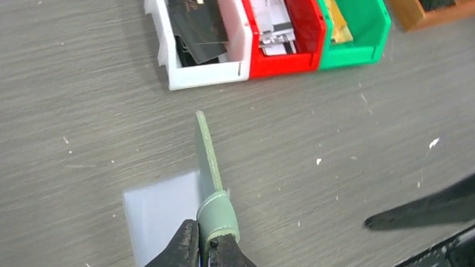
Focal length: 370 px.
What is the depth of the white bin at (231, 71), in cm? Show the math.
Real span: about 12.5 cm
Edges: (158, 34), (248, 22)
Span in the image = sqrt((248 - 158)^2 + (34 - 22)^2) = 91 px
Depth = focal length * real span / span in the image = 370 * 12.5 / 91 = 50.8 cm
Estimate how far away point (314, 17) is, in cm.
54.1
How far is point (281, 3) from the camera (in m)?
0.593
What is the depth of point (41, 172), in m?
0.462
